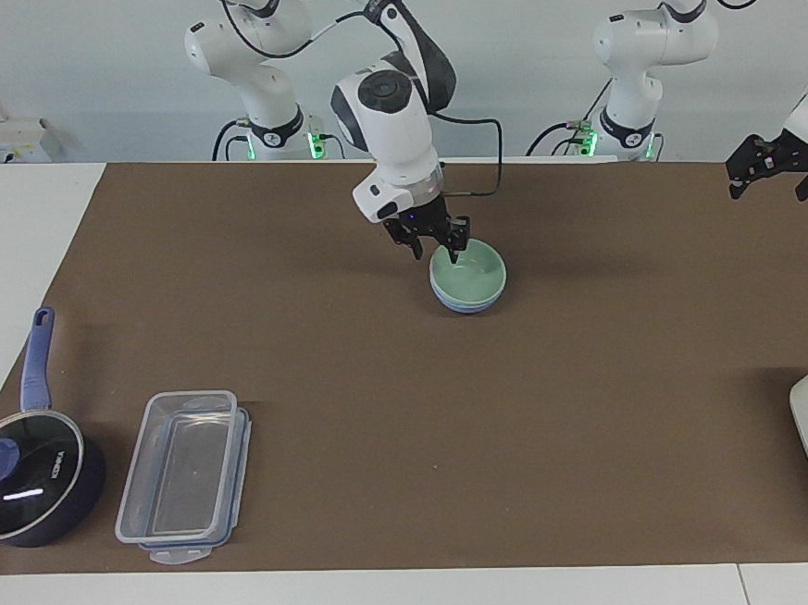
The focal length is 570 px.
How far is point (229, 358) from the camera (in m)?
0.965
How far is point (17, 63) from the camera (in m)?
1.691
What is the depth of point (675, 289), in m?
1.062
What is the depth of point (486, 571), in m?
0.782
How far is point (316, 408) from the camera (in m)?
0.918
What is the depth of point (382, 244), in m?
1.111
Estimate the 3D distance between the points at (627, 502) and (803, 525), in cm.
25.4
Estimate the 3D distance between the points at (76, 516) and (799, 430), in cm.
107.8
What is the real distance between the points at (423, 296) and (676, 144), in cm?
142.4
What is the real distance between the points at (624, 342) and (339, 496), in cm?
53.6
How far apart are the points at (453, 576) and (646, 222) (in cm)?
75.1
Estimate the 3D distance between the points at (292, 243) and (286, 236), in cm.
2.6
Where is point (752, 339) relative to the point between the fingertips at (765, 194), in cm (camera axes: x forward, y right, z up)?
23.2, 10.3, -22.5
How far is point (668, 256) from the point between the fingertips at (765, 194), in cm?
34.2
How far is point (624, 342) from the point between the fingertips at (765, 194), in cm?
34.4
